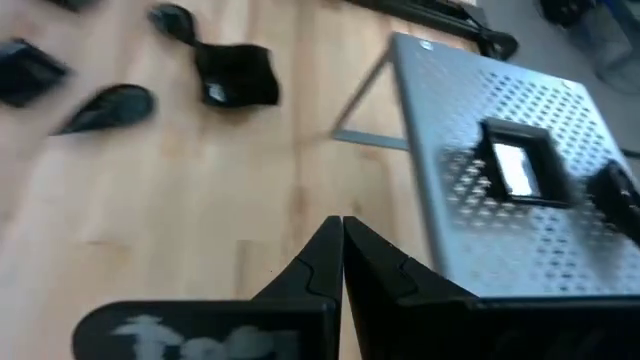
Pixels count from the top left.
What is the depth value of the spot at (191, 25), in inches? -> 15.5 in
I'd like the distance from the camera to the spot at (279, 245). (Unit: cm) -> 31.9 cm
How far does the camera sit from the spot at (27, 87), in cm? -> 29.8 cm
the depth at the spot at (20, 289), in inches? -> 9.4 in
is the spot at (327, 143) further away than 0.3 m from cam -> yep
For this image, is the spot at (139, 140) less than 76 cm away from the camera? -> yep
